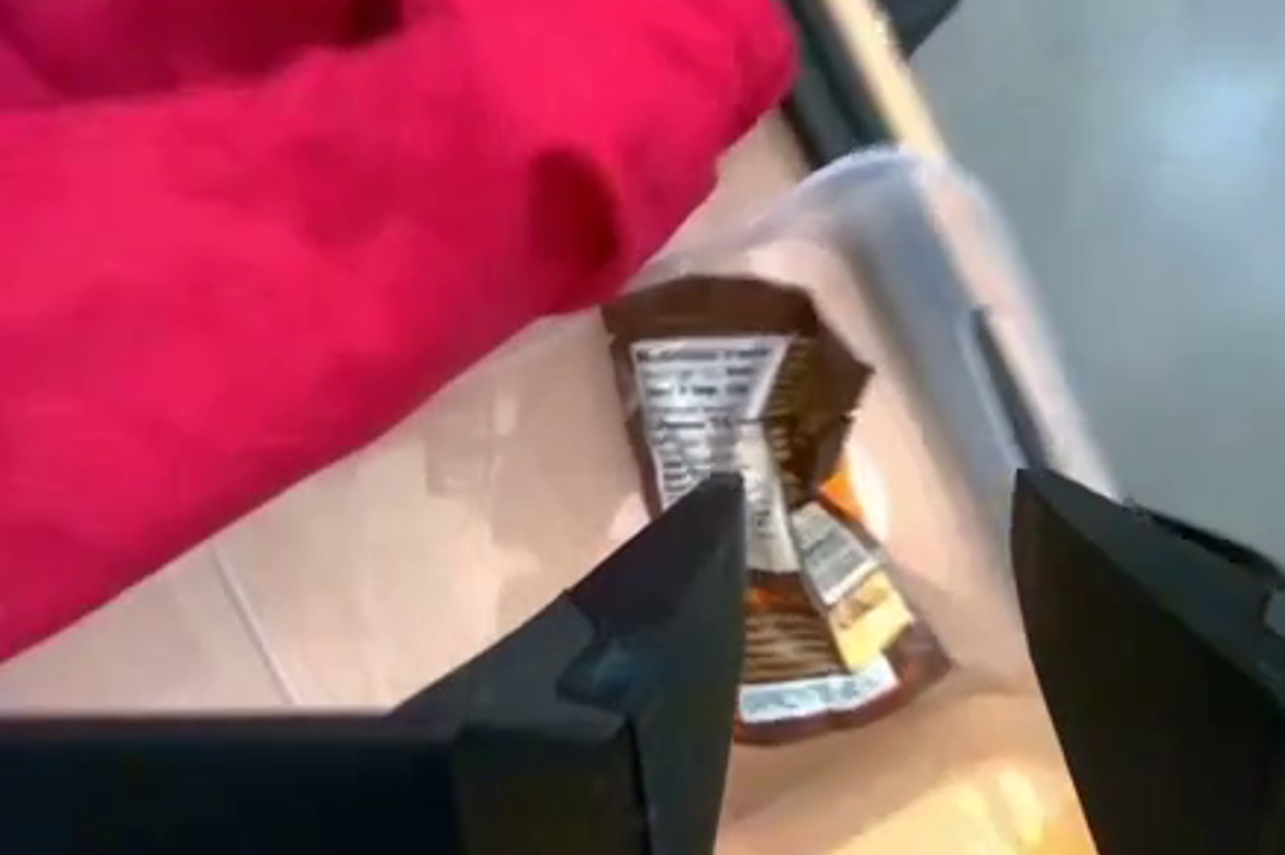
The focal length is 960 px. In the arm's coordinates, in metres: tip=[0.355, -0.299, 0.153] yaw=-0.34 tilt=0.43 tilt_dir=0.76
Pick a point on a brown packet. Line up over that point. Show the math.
Brown packet: pixel (744, 378)
Going straight down, the gripper lands at: (711, 451)
Error right in the image ≈ 0.008 m
Error up in the image ≈ 0.018 m
Image right, in the arm's axes = (cos(yaw), sin(yaw)) = (cos(-0.34), sin(-0.34)) = (0.943, -0.333)
Image up, in the arm's axes = (-sin(yaw), cos(yaw)) = (0.333, 0.943)
Move = error right * image right + error up * image up = 0.008 * (0.943, -0.333) + 0.018 * (0.333, 0.943) = (0.014, 0.014) m
Goal = tip + move = (0.355, -0.299) + (0.014, 0.014) = (0.369, -0.285) m
Distance to move = sqrt(0.014^2 + 0.014^2) = 0.01980 m
Lined up to begin with (within 0.02 m)? 0.01980 < 0.02, so yes
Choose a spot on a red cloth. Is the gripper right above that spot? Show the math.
Red cloth: pixel (272, 142)
Going straight down, the gripper lands at: (711, 451)
Error right in the image ≈ -0.083 m
Error up in the image ≈ 0.054 m
Image right, in the arm's axes = (cos(yaw), sin(yaw)) = (cos(-0.34), sin(-0.34)) = (0.943, -0.333)
Image up, in the arm's axes = (-sin(yaw), cos(yaw)) = (0.333, 0.943)
Move = error right * image right + error up * image up = -0.083 * (0.943, -0.333) + 0.054 * (0.333, 0.943) = (-0.060, 0.079) m
Goal = tip + move = (0.355, -0.299) + (-0.060, 0.079) = (0.295, -0.220) m
Distance to move = sqrt((-0.060)^2 + 0.079^2) = 0.099 m
Lined up (within 0.02 m)? 0.099 >= 0.02, so no
